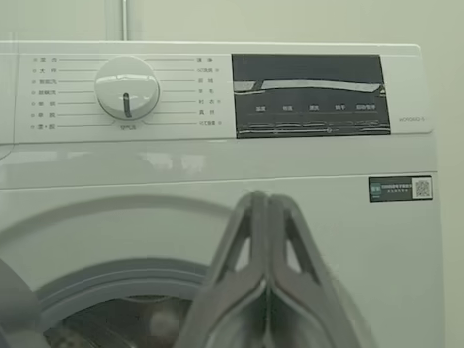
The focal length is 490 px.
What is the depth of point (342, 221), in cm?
42.0
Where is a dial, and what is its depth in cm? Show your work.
Position in the image: (125, 88)
Endpoints: (108, 60), (144, 115)
Size in pixels = √((144 - 108)² + (115 - 60)²) = 66 px
Actual size ≈ 5.3 cm
Distance = focal length · actual size / size in pixels = 490 · 5.3 / 66 = 39.3 cm
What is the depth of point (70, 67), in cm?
38.7
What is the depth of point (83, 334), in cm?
41.7
